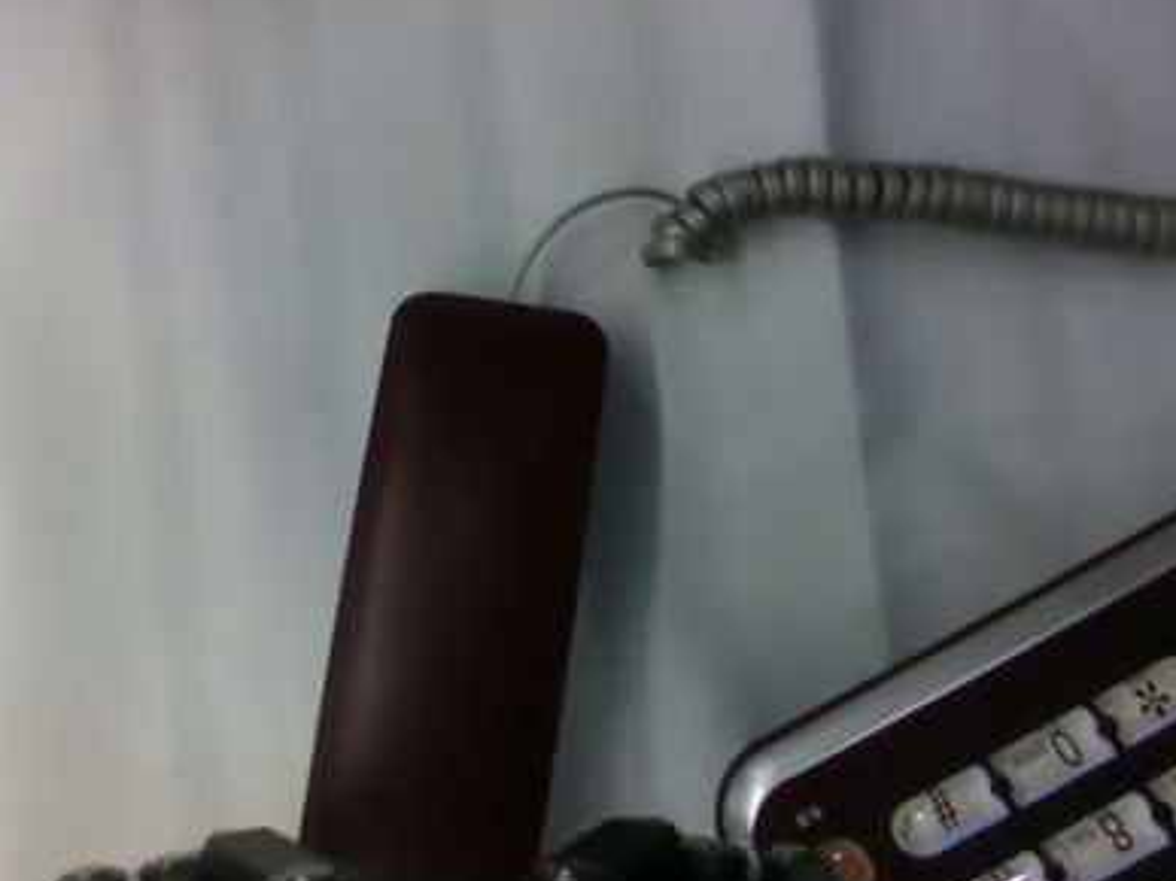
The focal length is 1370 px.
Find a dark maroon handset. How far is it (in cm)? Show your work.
Pixel: (472, 505)
Edges: (343, 578), (571, 614)
Size in the image = sqrt((571 - 343)^2 + (614 - 578)^2) = 231 px
Physical size: about 4.6 cm
Depth = focal length * physical size / size in the image = 1370 * 4.6 / 231 = 27.3 cm
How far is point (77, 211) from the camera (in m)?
0.307
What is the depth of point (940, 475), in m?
0.298
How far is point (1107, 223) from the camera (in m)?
0.290
